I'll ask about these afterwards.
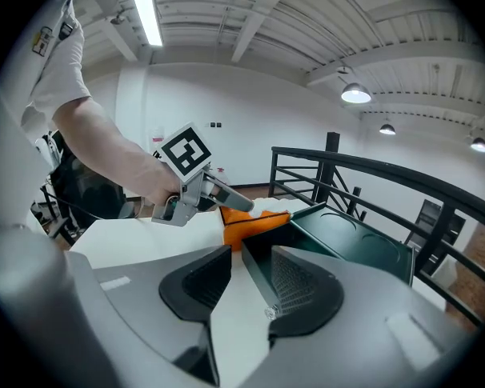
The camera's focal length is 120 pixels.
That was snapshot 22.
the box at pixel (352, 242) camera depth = 16.2 centimetres
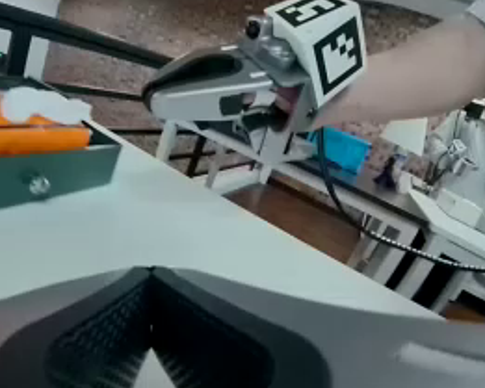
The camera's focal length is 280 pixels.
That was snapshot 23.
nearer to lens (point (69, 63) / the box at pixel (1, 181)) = the box at pixel (1, 181)
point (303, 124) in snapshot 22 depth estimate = 251.1 centimetres
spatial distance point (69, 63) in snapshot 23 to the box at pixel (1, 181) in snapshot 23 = 547.0 centimetres
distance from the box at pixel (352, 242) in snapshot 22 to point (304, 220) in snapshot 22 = 10.5 centimetres
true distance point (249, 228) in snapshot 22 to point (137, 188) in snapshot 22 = 20.8 centimetres
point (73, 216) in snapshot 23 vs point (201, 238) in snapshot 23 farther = point (201, 238) in snapshot 23
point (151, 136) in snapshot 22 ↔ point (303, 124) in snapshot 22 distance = 335.4 centimetres
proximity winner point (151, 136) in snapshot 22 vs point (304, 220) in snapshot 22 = point (304, 220) in snapshot 22
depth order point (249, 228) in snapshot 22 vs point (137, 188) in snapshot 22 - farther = point (249, 228) in snapshot 22
